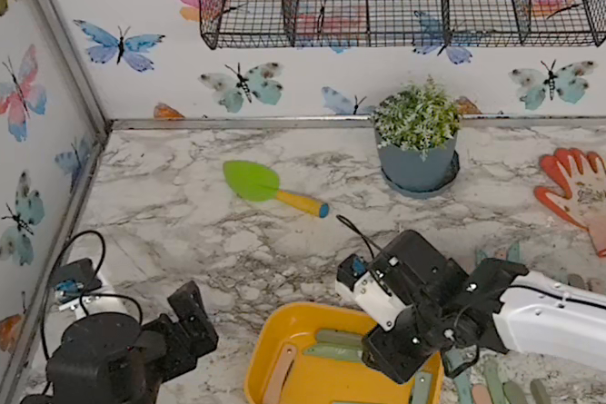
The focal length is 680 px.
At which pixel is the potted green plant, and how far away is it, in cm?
(417, 127), 101.0 cm
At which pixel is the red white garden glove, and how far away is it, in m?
(583, 189), 1.113 m
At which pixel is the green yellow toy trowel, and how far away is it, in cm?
(254, 182), 115.9 cm
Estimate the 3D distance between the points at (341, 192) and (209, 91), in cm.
31.6
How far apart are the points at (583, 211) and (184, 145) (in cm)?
69.0
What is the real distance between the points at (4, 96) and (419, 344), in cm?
72.0
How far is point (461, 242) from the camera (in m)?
1.067
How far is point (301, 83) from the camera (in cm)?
123.5
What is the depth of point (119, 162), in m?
1.183
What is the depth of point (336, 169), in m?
1.164
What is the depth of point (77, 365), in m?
0.497
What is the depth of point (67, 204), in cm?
118.0
